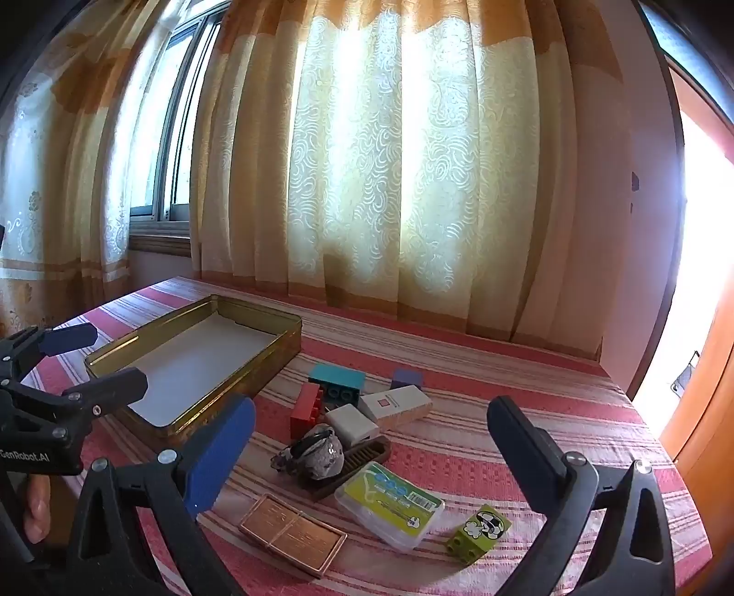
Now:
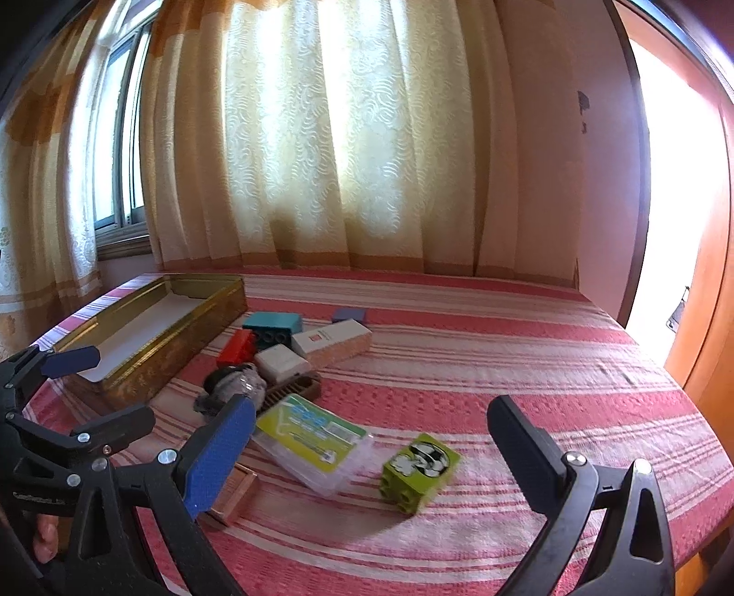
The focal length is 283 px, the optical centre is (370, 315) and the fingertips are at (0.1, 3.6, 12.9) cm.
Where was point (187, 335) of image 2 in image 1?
[250, 379]
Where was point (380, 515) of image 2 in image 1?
[445, 565]
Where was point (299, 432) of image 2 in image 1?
[386, 500]
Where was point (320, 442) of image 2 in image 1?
[405, 509]
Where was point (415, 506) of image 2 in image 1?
[475, 559]
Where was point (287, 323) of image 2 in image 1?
[354, 383]
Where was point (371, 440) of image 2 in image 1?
[443, 507]
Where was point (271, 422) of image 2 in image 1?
[359, 490]
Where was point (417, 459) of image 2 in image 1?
[482, 525]
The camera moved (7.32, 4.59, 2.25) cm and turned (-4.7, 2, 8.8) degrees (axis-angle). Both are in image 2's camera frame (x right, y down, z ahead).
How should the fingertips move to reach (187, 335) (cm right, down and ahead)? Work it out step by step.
Match in image 1: (250, 379)
Lens distortion: too large to triangulate
Depth ≈ 27.3 cm
Right of the camera ≈ -21.0 cm
Down from the camera ≈ 2.2 cm
From the fingertips = (right, down, depth) - fingertips = (-21.0, 2.2, 27.3) - (0.1, 3.6, 12.9) = (-21.1, -1.4, 14.4) cm
Is that point where the fingertips would close? no
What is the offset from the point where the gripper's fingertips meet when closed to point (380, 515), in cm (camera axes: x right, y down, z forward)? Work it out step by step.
Match in image 1: (445, 565)
Lens distortion: too large to triangulate
Depth ≈ 14.1 cm
Right of the camera ≈ 0.6 cm
Down from the camera ≈ 12.2 cm
From the fingertips = (right, down, depth) - fingertips = (0.6, 12.2, 14.1) - (0.1, 3.6, 12.9) = (0.5, 8.6, 1.2) cm
Is that point where the fingertips would close? no
